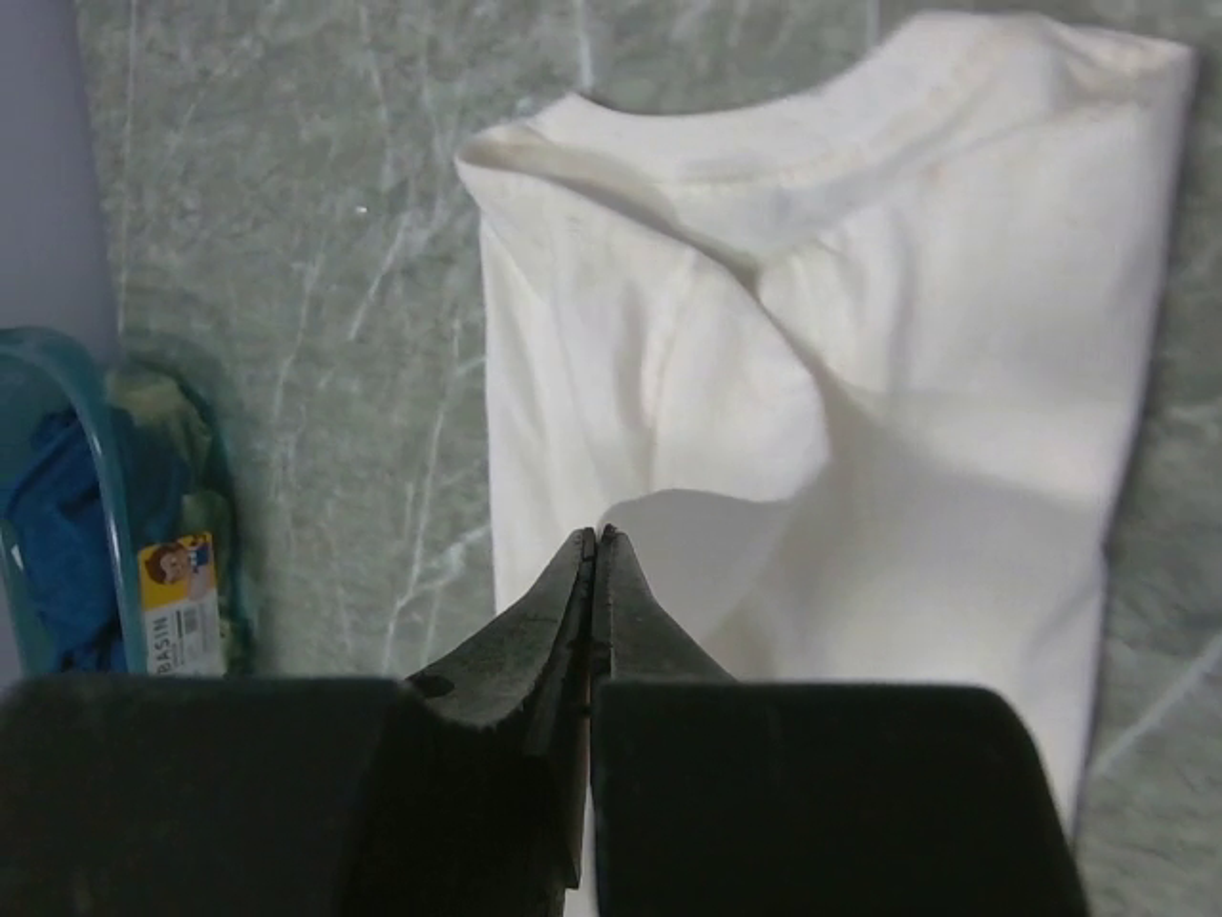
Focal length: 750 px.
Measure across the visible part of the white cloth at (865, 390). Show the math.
Physical size ≈ 23.3 cm
Endpoints: (486, 329), (1131, 434)
Apparent size = √((1131 − 486)² + (434 − 329)²) = 653 px
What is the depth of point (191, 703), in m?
0.033
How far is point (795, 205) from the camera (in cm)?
24.4
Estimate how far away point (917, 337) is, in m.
0.227
